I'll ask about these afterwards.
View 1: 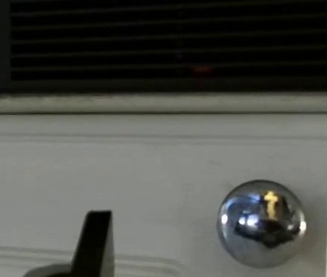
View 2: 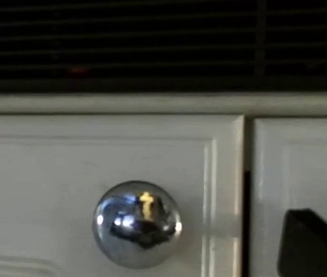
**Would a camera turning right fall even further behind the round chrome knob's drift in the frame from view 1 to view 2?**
yes

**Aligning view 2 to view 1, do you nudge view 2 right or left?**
right

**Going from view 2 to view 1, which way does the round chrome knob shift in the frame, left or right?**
right

